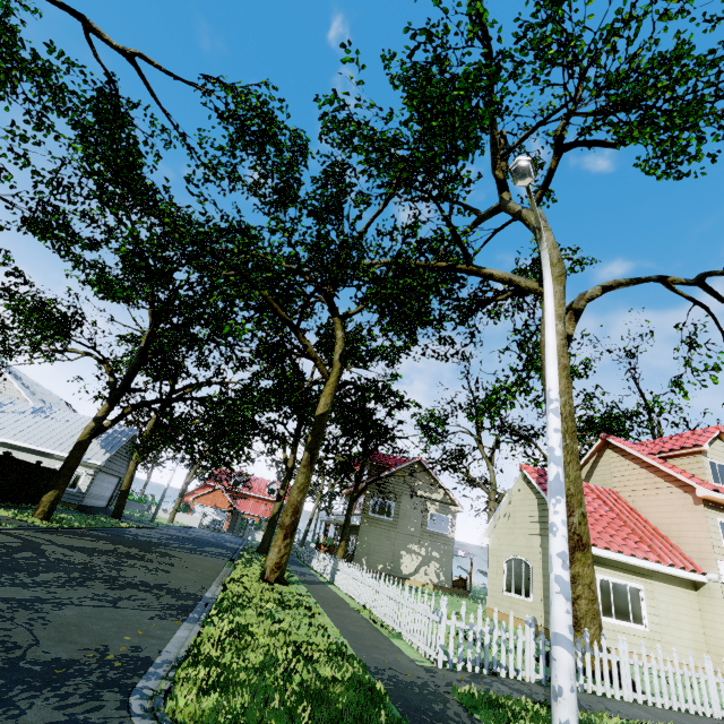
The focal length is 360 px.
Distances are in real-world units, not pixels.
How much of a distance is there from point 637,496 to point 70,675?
21.0m

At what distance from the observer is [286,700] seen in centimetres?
393

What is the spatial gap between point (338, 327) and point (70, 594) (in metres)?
13.3

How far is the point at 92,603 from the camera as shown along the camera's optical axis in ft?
20.1

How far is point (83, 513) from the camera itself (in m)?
24.1

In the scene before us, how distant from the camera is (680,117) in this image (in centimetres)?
1284

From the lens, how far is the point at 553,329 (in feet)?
23.9

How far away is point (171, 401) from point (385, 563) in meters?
19.8

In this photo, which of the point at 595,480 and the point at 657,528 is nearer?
the point at 657,528

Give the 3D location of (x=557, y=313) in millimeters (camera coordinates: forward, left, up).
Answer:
(13203, -7117, 1754)

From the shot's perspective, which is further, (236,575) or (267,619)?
(236,575)

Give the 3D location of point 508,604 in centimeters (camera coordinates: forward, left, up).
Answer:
(1593, -645, -1068)

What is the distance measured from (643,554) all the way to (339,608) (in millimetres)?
11216

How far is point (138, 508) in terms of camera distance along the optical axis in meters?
45.4

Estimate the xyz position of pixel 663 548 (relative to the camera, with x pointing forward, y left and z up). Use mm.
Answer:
(14172, -11803, -7285)

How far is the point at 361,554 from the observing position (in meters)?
27.4

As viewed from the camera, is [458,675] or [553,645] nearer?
[553,645]

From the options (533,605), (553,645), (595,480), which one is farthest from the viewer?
(595,480)

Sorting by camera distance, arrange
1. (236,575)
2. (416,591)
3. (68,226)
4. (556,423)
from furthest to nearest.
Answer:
1. (416,591)
2. (68,226)
3. (236,575)
4. (556,423)

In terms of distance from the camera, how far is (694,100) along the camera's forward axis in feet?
47.9

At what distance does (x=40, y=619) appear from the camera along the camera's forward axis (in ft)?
16.2

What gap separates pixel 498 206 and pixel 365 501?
22.8 m

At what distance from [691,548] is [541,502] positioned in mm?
5524
